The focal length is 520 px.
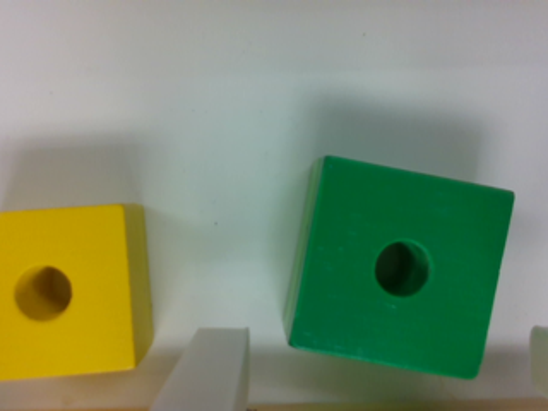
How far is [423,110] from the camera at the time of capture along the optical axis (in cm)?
19.0

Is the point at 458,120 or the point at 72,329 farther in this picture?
the point at 458,120

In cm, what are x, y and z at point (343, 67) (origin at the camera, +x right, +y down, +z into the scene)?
(2.4, -4.9, 18.8)

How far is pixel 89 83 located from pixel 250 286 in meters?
0.09

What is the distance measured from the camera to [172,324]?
0.614 ft

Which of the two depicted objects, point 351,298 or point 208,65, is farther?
point 208,65

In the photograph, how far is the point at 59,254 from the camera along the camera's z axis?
0.513ft

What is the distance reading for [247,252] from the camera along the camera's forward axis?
0.617ft

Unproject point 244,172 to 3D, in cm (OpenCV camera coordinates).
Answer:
(-1.1, -1.2, 18.7)

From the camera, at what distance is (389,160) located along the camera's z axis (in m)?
0.19

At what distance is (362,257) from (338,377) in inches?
2.18

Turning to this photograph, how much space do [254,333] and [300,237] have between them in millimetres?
39

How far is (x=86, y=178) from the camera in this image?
0.18 meters

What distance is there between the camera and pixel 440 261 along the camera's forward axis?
0.16 metres

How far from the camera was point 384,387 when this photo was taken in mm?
192

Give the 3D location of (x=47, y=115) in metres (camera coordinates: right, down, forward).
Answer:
(-0.079, -0.031, 0.183)

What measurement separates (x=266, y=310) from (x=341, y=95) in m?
0.08

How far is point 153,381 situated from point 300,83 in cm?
11.8

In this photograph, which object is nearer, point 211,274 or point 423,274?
point 423,274

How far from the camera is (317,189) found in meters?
0.16

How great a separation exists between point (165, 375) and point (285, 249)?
62 millimetres
